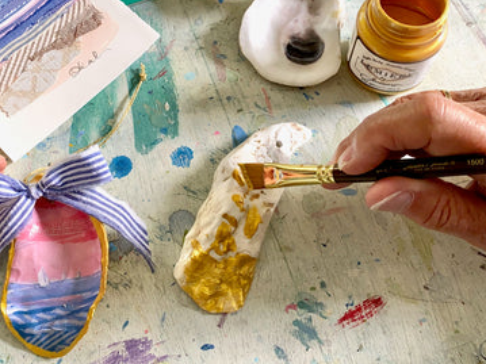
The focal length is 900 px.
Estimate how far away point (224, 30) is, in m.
0.581
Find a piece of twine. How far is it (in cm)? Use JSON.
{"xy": [104, 137], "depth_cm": 55.2}
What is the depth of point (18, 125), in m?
0.555
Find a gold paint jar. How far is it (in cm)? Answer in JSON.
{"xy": [398, 33], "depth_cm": 49.2}
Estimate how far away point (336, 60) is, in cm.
55.2
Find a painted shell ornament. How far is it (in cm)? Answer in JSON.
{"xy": [234, 223], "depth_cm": 51.2}
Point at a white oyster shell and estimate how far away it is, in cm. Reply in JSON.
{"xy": [297, 23], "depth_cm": 56.0}
